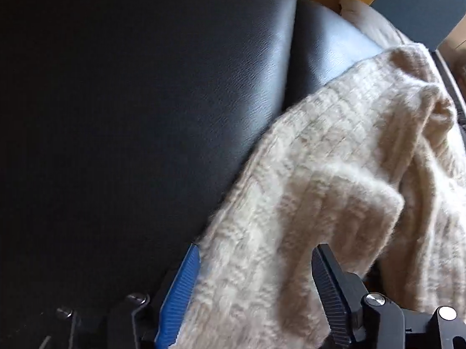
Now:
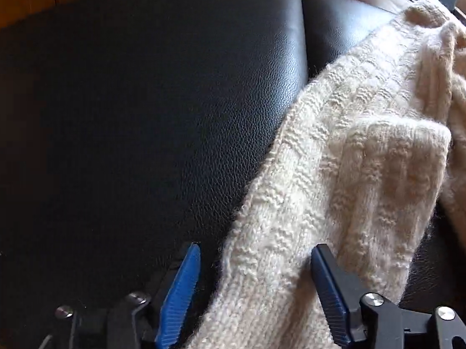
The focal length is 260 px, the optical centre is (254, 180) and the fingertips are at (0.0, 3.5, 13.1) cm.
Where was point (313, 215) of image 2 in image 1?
[266, 251]
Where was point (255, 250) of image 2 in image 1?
[213, 281]
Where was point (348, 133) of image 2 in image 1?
[312, 177]
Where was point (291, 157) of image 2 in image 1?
[256, 193]
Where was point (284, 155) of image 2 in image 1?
[251, 190]
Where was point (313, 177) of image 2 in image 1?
[272, 214]
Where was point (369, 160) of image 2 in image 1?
[326, 212]
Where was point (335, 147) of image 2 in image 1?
[296, 188]
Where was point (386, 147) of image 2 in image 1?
[344, 204]
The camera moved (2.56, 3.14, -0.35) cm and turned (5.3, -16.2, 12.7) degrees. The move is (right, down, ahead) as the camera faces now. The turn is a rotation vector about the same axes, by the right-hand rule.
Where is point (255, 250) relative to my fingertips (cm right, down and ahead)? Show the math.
In image 1: (213, 281)
Lens distortion: too large to triangulate
Depth by eye ≈ 12.2 cm
Right of the camera = (x - centre x) · depth / focal length = (255 - 254) · 12.2 / 260 = 0.0 cm
Down from the camera = (y - centre y) · depth / focal length = (250 - 180) · 12.2 / 260 = 3.3 cm
From the fingertips = (right, down, depth) - fingertips = (0.0, 3.3, 12.2) - (0.0, 3.5, 13.1) = (0.0, -0.2, -0.9) cm
Is that point where the fingertips would close? yes
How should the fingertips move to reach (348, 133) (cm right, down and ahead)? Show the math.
In image 1: (312, 177)
Lens distortion: too large to triangulate
Depth by eye ≈ 16.0 cm
Right of the camera ≈ 6.2 cm
Down from the camera ≈ -3.1 cm
From the fingertips = (right, down, depth) - fingertips = (6.2, -3.1, 16.0) - (0.0, 3.5, 13.1) = (6.2, -6.6, 2.9) cm
Is that point where the fingertips would close? no
